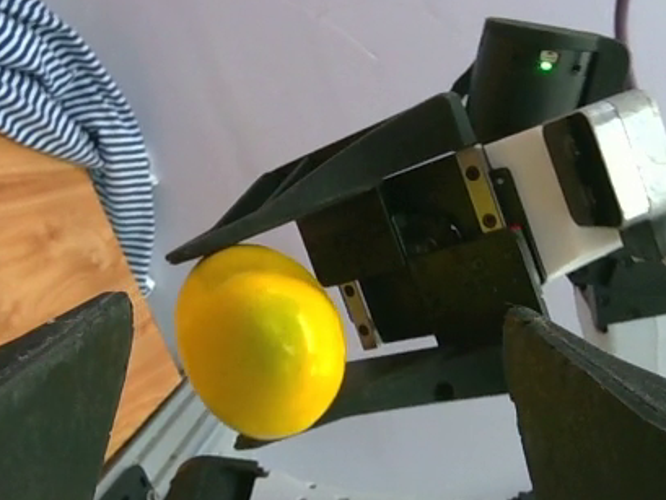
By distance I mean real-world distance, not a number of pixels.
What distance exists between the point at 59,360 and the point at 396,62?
62.1 cm

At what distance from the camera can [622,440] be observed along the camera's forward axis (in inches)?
3.60

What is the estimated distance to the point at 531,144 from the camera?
0.800ft

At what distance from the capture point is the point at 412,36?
66.8cm

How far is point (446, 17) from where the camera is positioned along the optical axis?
2.161 feet

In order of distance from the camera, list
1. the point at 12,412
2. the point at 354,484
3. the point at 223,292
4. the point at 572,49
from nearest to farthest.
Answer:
the point at 12,412 < the point at 223,292 < the point at 572,49 < the point at 354,484

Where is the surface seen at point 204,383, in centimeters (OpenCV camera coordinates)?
(-4.0, 4.2, 19.9)

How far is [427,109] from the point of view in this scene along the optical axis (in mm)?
233

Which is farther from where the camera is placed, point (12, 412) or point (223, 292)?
point (223, 292)

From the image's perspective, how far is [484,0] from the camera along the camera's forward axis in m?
0.649

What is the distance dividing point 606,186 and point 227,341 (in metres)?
0.135

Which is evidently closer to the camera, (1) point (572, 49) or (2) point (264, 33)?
(1) point (572, 49)

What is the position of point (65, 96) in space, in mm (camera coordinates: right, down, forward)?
(-283, -162, 663)

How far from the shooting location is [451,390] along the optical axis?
25.0cm

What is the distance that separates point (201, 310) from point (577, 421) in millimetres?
124

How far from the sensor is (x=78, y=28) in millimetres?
718

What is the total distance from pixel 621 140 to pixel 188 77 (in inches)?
23.26

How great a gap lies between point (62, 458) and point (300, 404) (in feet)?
0.303

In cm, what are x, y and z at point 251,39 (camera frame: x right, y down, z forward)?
(-9.0, -23.2, 69.4)

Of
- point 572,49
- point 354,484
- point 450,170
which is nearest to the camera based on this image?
point 450,170

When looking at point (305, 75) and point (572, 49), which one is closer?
point (572, 49)

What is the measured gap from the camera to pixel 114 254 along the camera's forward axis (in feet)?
2.236

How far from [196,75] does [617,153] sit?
586 mm
